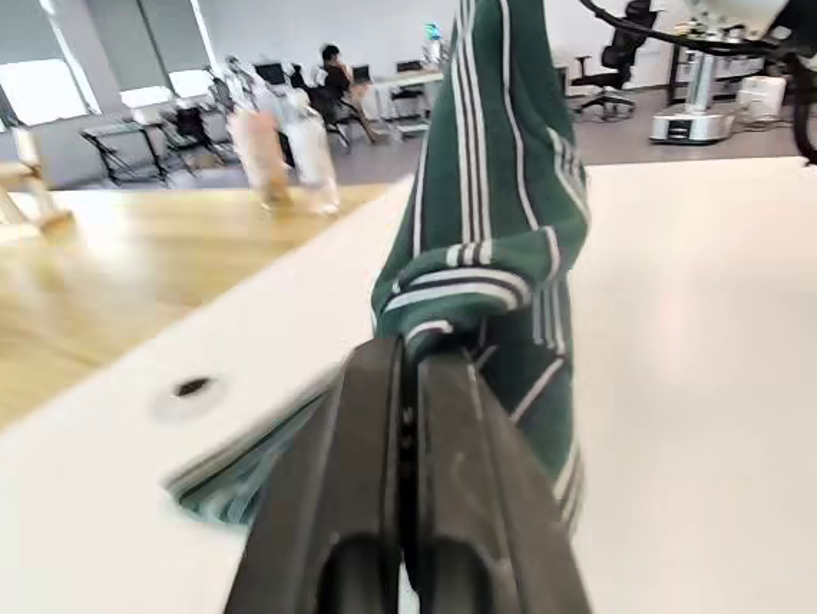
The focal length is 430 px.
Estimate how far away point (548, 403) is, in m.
0.112
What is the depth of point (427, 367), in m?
0.080
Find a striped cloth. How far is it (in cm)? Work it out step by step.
Pixel: (495, 225)
Edges: (403, 221), (588, 225)
Size in pixels = √((588 − 403)² + (225 − 221)²) = 185 px
Real size ≈ 5.2 cm
Depth = focal length × real size ÷ size in pixels = 430 × 5.2 ÷ 185 = 12.1 cm
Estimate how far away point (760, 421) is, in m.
0.280
